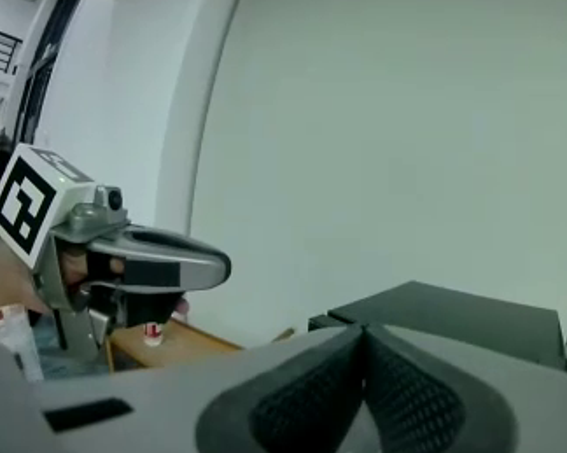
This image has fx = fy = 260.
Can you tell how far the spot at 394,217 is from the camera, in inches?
35.2 inches
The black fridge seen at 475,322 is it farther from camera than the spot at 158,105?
No
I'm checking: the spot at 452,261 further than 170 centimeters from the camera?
No
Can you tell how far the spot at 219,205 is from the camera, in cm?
127.7 centimeters
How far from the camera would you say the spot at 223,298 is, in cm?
130.1 centimeters
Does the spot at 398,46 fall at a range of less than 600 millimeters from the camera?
No
